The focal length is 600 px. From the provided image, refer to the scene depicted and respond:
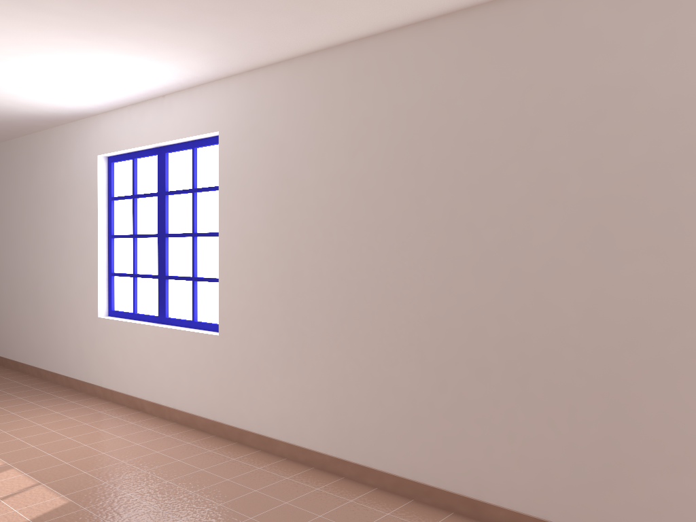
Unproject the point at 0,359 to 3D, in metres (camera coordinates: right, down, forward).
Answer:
(-3.91, 1.11, 6.78)

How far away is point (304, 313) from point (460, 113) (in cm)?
151

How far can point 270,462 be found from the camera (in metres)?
3.72

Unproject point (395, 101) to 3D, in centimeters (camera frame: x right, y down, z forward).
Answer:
(25, -86, 324)

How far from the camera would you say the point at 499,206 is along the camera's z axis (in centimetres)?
285

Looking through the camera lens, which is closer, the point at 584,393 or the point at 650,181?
the point at 650,181

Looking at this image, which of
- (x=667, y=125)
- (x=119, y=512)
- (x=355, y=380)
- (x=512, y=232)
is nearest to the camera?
(x=667, y=125)

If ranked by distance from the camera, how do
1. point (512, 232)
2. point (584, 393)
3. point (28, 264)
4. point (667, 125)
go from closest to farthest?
point (667, 125)
point (584, 393)
point (512, 232)
point (28, 264)

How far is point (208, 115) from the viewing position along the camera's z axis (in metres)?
4.29

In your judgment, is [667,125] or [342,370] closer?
[667,125]

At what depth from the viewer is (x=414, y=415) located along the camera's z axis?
3.18 metres

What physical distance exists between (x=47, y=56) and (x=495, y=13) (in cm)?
269

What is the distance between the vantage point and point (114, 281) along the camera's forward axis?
5403mm

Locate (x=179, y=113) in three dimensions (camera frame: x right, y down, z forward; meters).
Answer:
(-1.27, -1.10, 4.52)

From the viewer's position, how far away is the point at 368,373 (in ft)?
11.1

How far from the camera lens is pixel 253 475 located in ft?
11.5

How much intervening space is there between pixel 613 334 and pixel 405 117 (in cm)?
150

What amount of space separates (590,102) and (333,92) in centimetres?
150

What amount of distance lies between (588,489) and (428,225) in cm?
142

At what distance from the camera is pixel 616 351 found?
252cm

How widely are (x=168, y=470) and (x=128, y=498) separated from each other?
16.2 inches

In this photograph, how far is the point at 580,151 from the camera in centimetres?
260

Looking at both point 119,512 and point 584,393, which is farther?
point 119,512
